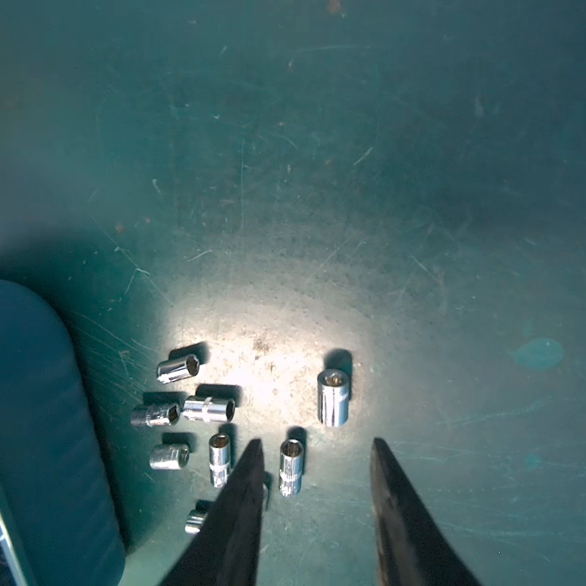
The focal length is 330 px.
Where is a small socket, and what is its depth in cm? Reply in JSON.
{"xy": [177, 369], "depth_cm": 17.6}
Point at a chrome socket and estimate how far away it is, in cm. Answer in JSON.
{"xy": [333, 381], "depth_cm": 16.3}
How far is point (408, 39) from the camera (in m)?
0.127
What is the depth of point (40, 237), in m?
0.184
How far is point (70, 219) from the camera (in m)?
0.177
